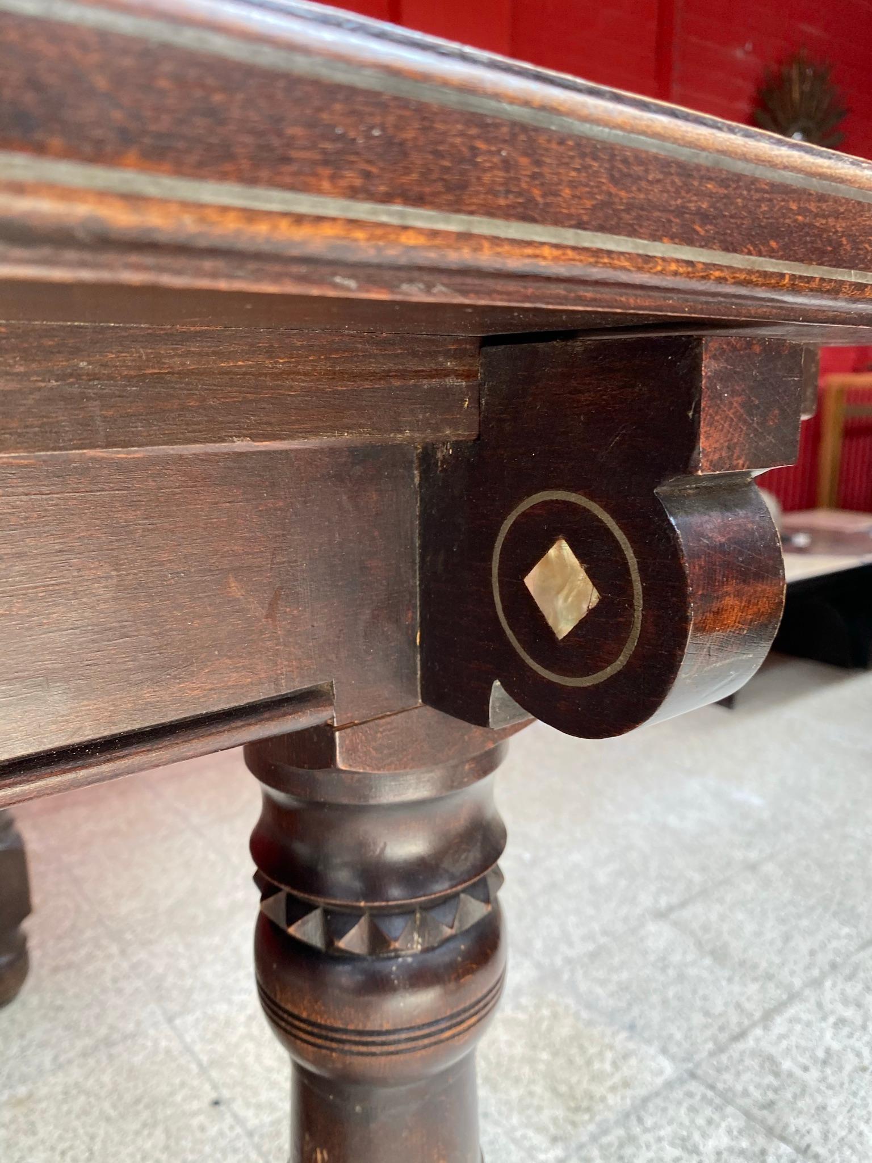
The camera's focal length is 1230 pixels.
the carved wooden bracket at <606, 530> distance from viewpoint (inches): 15.9
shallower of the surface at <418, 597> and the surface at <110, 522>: surface at <110, 522>
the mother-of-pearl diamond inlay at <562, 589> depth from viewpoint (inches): 16.6
